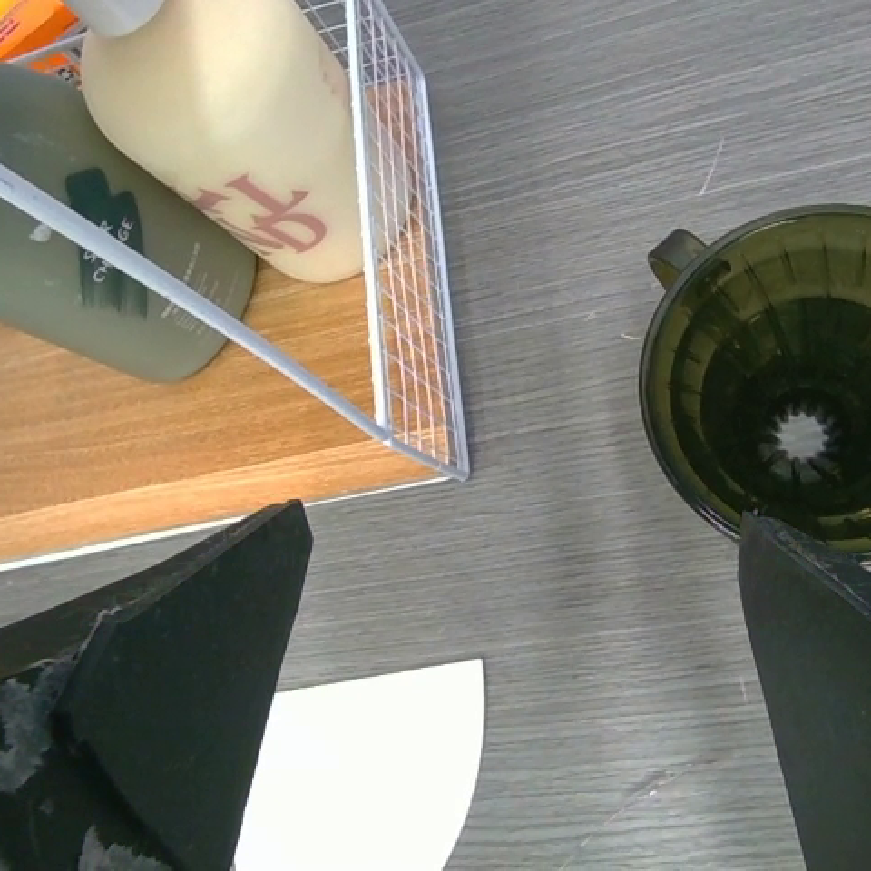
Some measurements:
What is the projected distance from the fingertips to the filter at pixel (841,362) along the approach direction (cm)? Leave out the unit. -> 11
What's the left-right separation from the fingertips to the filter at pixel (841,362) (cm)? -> 11 right
